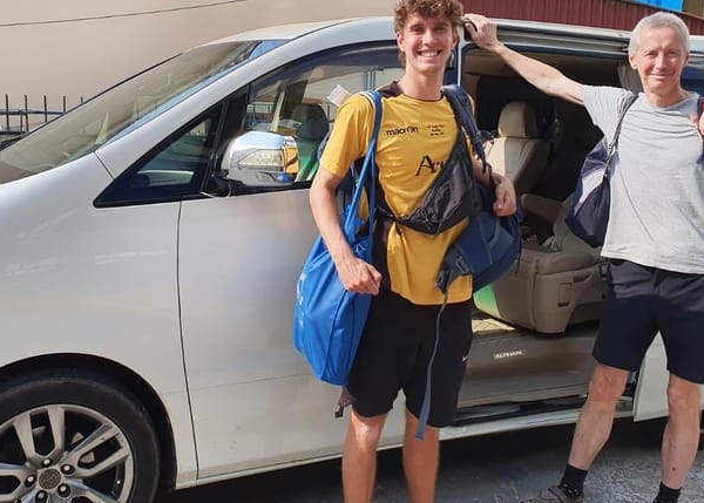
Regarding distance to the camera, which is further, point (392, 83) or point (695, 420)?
point (695, 420)

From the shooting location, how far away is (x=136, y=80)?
3.23 meters

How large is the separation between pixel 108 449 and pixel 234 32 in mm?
8253

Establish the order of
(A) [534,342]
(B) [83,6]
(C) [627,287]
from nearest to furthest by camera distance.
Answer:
(C) [627,287], (A) [534,342], (B) [83,6]

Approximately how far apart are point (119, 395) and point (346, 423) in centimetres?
83

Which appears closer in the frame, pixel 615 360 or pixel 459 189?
pixel 459 189

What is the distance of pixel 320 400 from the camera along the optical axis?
9.18 ft

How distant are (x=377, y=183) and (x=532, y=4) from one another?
12.9 m

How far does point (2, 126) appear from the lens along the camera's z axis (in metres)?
8.02

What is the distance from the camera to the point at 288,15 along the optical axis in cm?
1047

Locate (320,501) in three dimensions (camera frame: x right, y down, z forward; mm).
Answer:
(-128, 1014, 3213)

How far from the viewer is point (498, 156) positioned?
175 inches

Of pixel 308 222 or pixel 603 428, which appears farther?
pixel 603 428

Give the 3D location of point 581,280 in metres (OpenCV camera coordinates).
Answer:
(1.13, 0.14, 3.91)

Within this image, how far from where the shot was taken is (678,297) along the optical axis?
9.27 ft

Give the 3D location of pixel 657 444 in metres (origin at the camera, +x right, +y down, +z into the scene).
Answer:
(1.51, 0.96, 3.98)

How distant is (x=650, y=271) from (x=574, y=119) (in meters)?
1.81

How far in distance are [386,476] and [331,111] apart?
161 centimetres

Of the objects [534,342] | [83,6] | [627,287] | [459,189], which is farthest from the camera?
[83,6]

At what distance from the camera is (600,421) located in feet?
10.4

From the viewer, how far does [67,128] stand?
2.97 metres

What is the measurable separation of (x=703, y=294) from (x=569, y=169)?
182cm

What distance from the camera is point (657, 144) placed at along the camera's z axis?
2818 millimetres
